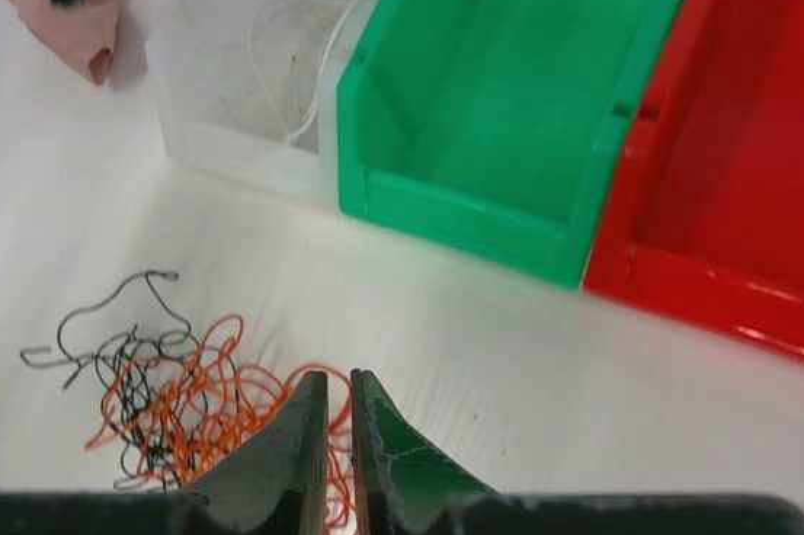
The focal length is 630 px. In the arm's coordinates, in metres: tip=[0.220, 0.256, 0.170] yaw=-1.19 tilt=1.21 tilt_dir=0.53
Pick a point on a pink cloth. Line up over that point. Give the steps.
Pink cloth: pixel (74, 31)
Going straight down, the gripper lands at: (466, 440)
Gap right in the picture ≈ -0.230 m
Gap up in the picture ≈ 0.264 m
Picture right, in the arm's axes = (cos(yaw), sin(yaw)) = (cos(-1.19), sin(-1.19)) = (0.372, -0.928)
Picture up, in the arm's axes = (-sin(yaw), cos(yaw)) = (0.928, 0.372)
Move = gap right × picture right + gap up × picture up = -0.230 × (0.372, -0.928) + 0.264 × (0.928, 0.372) = (0.159, 0.312) m
Goal = tip + move = (0.220, 0.256) + (0.159, 0.312) = (0.379, 0.568) m
Length of the move = √(0.159² + 0.312²) = 0.350 m
Lined up to begin with (within 0.02 m)? 0.350 ≥ 0.02, so no
